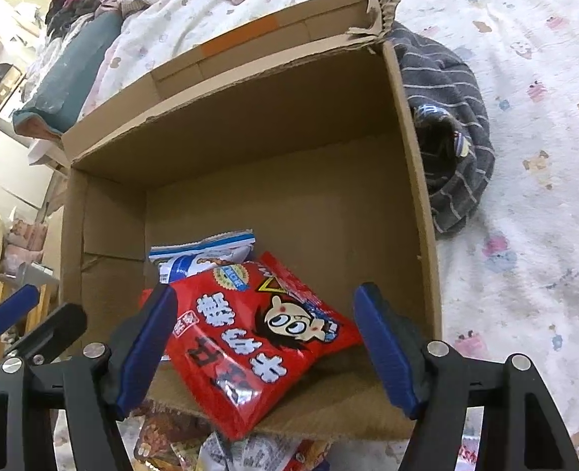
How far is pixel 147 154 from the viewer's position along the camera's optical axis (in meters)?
0.229

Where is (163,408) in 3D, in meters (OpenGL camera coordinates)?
(-0.109, -0.159, -0.232)

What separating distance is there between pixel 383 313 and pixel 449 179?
118mm

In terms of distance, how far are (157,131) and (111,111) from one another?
14.6 cm

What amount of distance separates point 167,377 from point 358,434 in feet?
0.487

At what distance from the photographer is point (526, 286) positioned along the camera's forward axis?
0.161 meters

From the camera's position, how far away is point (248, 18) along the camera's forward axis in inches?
17.15

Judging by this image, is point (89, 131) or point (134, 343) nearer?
point (134, 343)

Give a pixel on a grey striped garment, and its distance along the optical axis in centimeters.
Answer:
(454, 145), 16.6 centimeters

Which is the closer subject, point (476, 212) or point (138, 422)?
point (476, 212)

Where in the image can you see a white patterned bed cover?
[554, 125]

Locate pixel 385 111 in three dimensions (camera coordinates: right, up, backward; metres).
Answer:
(0.065, 0.080, -0.187)

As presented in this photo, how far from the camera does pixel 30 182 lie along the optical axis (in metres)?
1.870

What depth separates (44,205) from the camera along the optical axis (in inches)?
77.66

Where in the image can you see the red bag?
[258,346]

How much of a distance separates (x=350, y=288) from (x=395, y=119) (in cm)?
12.2

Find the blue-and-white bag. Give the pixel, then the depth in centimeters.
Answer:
[203,256], 22.3 centimeters

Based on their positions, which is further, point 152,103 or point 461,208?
point 152,103

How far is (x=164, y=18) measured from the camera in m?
0.489

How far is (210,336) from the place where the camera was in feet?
0.527

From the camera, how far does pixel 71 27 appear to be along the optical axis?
21.13 inches
